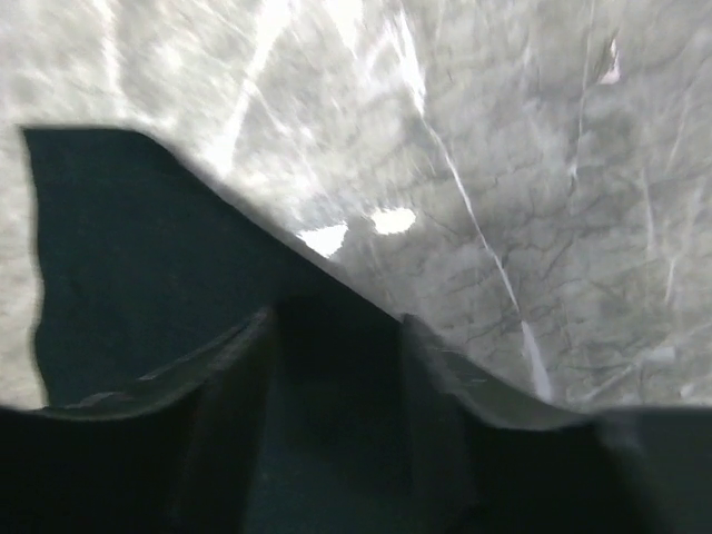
Checking: how far is point (x=635, y=473) from my camera right now? That's 3.0 centimetres.
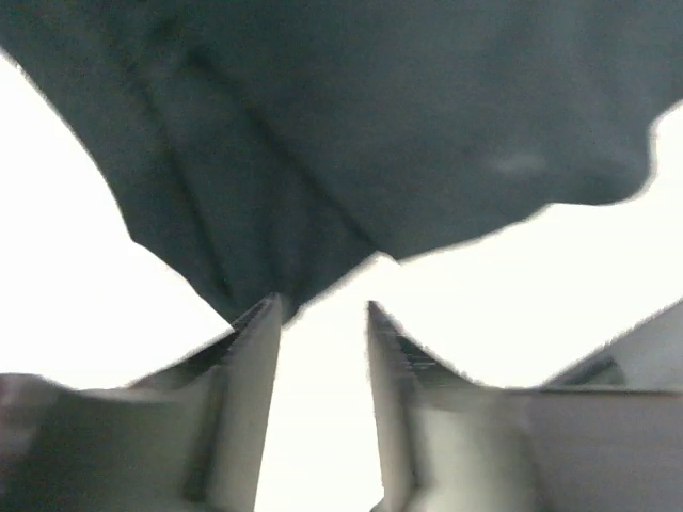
Checking: how far is point (x=266, y=121) from my camera right now? That's 14.8 centimetres.
